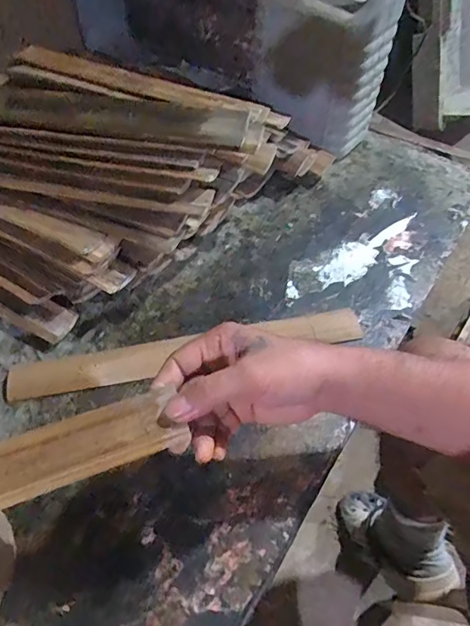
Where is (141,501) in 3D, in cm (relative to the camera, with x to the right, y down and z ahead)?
(-8.0, 16.2, 40.8)

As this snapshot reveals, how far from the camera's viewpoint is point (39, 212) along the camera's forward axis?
1.673 ft

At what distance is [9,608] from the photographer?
0.36 metres

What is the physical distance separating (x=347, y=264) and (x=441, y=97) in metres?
0.68

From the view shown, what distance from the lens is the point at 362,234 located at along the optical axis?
0.60 meters

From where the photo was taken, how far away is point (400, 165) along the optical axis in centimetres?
68.3

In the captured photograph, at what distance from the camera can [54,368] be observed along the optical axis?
48.0 centimetres

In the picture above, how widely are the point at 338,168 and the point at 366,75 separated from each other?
0.13 metres

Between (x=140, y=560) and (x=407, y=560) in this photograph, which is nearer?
(x=140, y=560)

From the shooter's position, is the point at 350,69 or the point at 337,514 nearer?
the point at 350,69

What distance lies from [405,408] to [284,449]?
0.423ft

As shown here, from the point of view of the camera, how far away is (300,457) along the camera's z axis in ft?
1.40

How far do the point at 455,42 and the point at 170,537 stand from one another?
121.1cm

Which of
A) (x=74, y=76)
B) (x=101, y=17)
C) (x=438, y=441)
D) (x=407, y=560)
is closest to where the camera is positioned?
(x=438, y=441)

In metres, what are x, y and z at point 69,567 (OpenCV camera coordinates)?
(-0.131, 0.201, 0.378)

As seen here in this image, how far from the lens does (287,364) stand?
1.060 ft

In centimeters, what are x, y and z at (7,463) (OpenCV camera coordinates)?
(-14.6, 9.6, 30.2)

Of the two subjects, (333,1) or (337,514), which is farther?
(337,514)

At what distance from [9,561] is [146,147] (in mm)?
403

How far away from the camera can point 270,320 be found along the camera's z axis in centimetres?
52.1

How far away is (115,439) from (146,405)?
3.0 cm

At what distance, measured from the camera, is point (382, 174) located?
66.6 centimetres

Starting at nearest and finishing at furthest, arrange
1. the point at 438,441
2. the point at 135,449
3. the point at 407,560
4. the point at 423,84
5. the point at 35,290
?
the point at 135,449, the point at 438,441, the point at 35,290, the point at 407,560, the point at 423,84
